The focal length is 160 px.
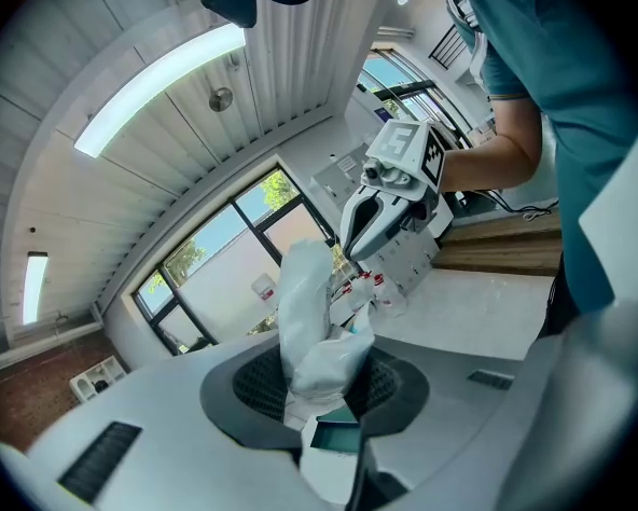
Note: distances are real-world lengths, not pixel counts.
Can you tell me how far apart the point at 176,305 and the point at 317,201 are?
122.95 inches

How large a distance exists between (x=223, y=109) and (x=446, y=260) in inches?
118.78

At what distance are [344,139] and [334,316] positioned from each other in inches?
118.31

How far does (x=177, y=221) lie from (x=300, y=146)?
232.6 cm

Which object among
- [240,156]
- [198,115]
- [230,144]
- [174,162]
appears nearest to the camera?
[198,115]

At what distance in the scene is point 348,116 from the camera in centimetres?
251.0

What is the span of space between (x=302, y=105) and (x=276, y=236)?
2.250 m

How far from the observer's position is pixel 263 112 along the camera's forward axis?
170.0cm

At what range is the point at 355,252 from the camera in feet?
0.683

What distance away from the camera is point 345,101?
214.9 cm

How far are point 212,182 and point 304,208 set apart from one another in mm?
1541

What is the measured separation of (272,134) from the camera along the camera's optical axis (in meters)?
2.154

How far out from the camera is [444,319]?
140.0 cm

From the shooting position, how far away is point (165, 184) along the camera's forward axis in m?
1.512

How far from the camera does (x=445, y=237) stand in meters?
2.187

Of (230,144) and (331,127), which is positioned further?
(331,127)

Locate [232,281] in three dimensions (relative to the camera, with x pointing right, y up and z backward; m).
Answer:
(-1.454, -0.455, -2.508)

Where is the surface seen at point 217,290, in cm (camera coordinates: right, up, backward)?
(-173.2, -61.4, -246.0)

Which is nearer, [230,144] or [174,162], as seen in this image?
[174,162]

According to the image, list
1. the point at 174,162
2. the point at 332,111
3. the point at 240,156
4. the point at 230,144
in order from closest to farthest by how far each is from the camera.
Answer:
the point at 174,162 → the point at 230,144 → the point at 240,156 → the point at 332,111

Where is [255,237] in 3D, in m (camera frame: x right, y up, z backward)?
(-1.050, 0.295, -2.577)

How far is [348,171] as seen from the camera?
6.443 ft
